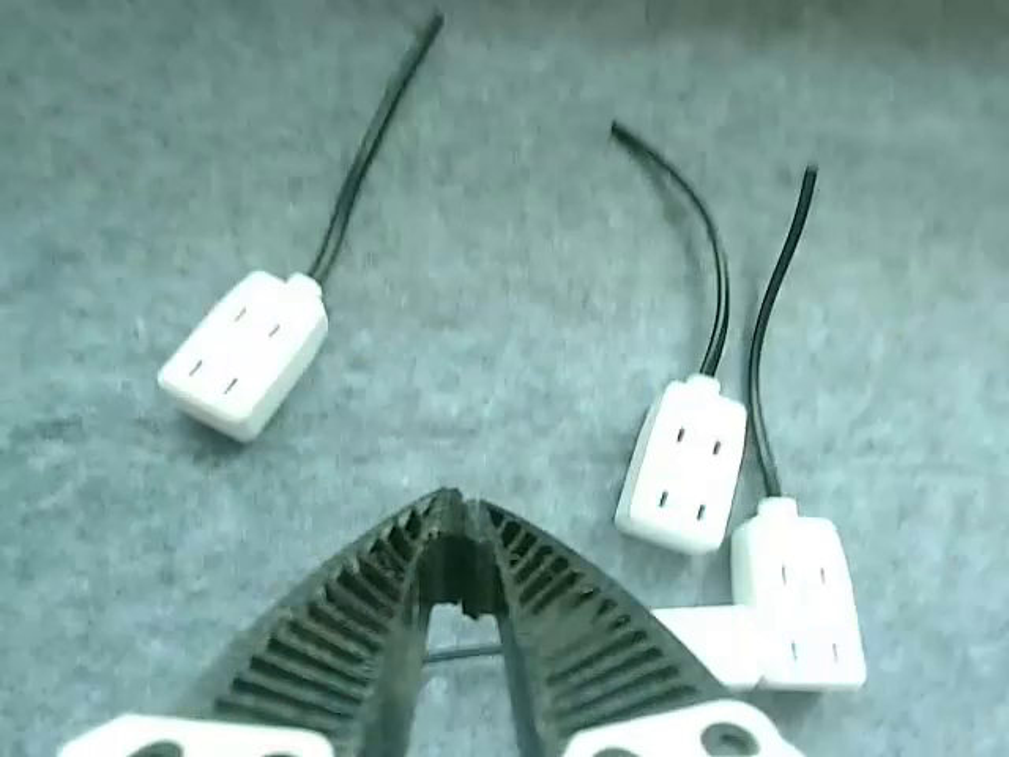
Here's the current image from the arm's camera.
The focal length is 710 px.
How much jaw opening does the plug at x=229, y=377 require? around 33 mm
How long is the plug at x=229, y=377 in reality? around 57 mm
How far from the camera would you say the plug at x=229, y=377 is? around 210 mm
